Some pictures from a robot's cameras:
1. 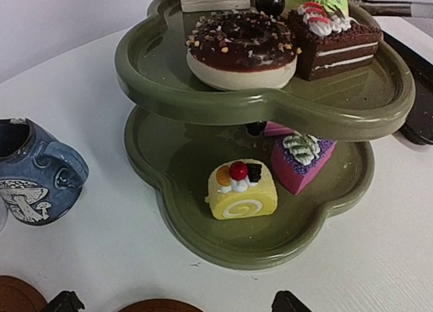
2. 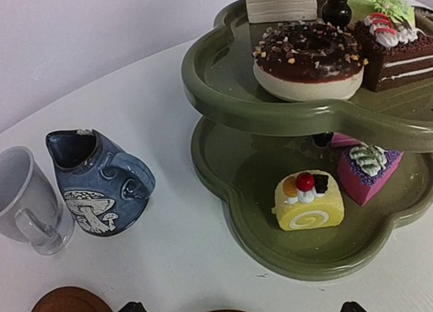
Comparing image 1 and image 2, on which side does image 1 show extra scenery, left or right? right
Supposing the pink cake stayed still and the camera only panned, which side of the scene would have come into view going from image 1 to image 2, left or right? left
